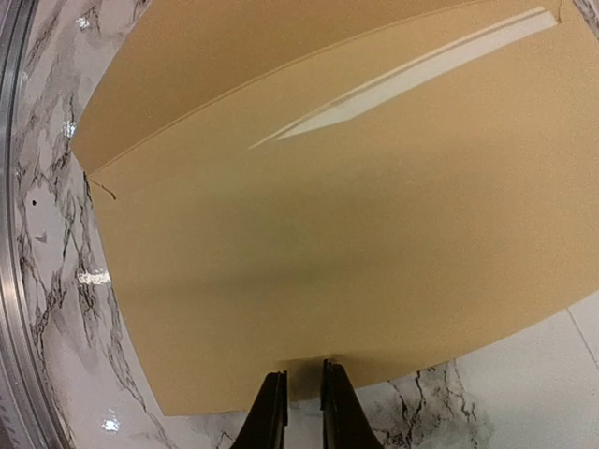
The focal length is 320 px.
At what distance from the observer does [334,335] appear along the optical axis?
96mm

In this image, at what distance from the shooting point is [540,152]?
0.080 meters

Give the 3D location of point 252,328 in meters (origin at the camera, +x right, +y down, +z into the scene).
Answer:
(-0.013, 0.035, 0.103)

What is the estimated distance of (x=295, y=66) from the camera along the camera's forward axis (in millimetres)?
100

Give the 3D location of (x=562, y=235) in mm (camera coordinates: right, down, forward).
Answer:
(86, 4, 78)

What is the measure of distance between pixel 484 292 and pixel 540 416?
5.9 centimetres

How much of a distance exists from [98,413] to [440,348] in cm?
16.3

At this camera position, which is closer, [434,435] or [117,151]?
[434,435]

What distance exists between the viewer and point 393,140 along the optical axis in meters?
0.092

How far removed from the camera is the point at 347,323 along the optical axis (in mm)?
95

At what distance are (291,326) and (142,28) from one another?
0.108m

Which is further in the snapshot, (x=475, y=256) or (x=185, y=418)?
(x=185, y=418)

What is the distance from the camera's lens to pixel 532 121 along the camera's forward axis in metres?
0.080

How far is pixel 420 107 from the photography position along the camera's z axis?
0.295 ft

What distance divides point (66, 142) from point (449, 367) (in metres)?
0.193

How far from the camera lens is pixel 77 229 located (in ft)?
0.424

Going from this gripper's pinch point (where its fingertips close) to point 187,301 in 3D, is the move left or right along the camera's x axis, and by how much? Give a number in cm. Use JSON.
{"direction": "left", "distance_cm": 3.8}

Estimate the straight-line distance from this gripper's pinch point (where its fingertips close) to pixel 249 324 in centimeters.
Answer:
2.6

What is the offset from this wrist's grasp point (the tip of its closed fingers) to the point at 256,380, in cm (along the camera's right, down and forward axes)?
(-1.3, 0.3, 0.9)

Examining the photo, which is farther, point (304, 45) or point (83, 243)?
point (83, 243)

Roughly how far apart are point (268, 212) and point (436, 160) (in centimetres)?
5.4

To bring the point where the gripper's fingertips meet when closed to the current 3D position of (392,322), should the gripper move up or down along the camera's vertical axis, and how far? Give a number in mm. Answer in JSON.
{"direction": "up", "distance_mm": 22}

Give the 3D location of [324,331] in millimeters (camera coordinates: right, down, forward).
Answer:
(10, 34, 97)

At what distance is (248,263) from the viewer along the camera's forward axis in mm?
102

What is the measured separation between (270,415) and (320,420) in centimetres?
4.0
